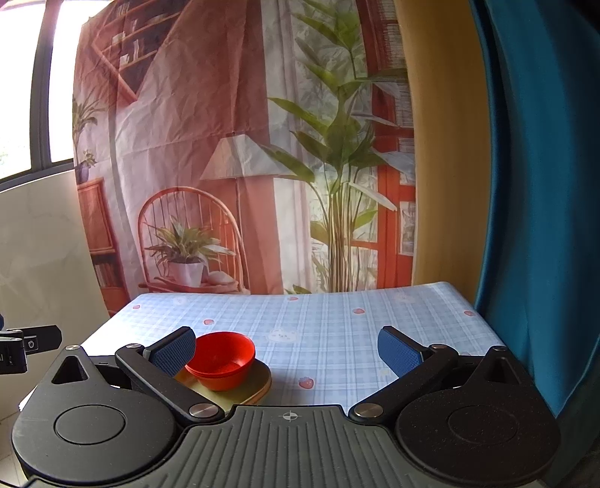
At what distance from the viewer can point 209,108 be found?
0.730m

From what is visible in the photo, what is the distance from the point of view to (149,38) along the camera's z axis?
2.162 ft

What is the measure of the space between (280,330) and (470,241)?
631 millimetres

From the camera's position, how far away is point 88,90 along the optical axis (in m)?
0.764

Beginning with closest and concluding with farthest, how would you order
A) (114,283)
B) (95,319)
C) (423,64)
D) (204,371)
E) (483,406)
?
(483,406) → (204,371) → (423,64) → (114,283) → (95,319)

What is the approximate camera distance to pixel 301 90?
2.188ft

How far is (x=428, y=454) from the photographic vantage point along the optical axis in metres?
0.038

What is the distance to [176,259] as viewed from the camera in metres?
0.932

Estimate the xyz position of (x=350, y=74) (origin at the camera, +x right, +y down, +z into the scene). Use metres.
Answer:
(0.171, -0.509, 0.623)

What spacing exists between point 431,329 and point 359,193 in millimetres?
405

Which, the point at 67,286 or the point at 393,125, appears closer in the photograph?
the point at 393,125

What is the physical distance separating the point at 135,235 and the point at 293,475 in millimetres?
1081

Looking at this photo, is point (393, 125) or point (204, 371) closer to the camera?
point (204, 371)

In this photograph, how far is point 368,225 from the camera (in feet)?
2.499

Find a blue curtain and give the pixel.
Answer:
(543, 187)

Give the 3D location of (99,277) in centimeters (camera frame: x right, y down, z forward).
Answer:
(-84.7, 7.0, 106.2)

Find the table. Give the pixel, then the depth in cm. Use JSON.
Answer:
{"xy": [337, 322], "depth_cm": 62.2}

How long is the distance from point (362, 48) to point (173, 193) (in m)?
0.732

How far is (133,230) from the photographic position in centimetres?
94.0
